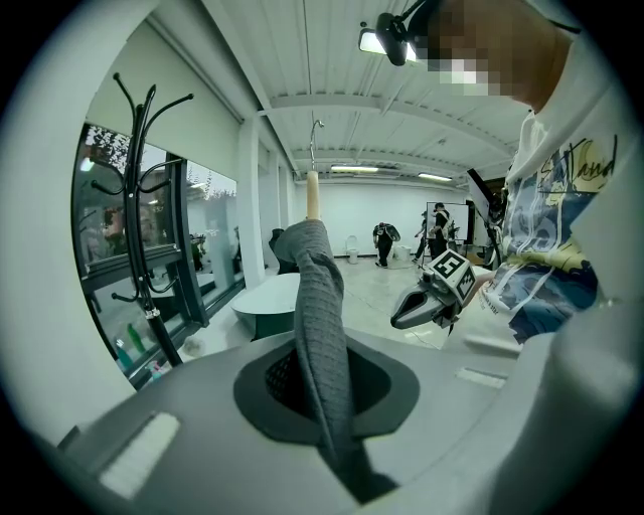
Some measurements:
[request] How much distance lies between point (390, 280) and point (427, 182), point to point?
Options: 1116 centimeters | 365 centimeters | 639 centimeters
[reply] 365 centimeters
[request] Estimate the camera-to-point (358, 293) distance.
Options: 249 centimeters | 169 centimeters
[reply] 249 centimeters
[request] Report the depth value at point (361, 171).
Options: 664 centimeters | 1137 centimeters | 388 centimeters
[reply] 388 centimeters
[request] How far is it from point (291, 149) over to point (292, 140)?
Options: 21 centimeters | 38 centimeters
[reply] 38 centimeters
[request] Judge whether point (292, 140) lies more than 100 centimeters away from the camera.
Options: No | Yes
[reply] Yes
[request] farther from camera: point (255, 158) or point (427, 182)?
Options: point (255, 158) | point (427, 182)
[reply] point (427, 182)
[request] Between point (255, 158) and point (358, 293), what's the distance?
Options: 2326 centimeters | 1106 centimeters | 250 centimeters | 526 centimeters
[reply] 250 centimeters
